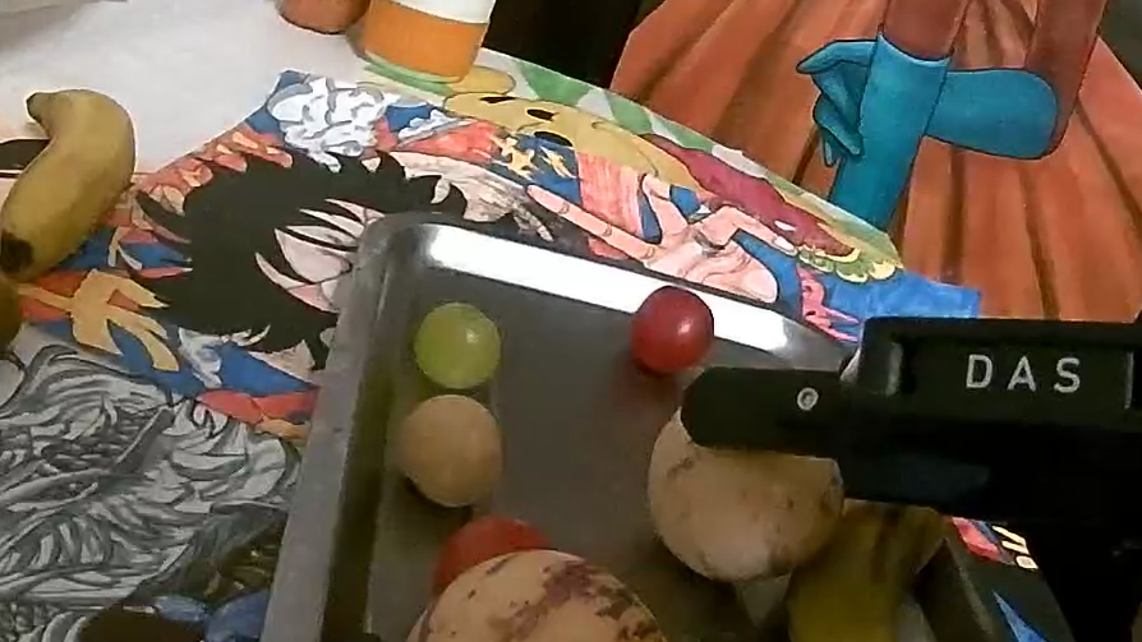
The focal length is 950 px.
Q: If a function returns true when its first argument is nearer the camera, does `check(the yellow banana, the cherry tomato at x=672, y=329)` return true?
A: Yes.
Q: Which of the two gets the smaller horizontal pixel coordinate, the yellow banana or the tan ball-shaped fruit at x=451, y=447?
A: The tan ball-shaped fruit.
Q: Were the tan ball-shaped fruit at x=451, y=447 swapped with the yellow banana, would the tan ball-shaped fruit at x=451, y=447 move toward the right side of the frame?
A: Yes.
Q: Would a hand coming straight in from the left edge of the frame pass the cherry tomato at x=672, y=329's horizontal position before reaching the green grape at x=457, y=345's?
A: No.
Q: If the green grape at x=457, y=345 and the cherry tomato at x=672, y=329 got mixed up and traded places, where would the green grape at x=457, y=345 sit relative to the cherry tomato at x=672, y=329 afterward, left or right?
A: Right.
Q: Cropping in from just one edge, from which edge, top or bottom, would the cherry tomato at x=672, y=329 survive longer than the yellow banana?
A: Bottom.
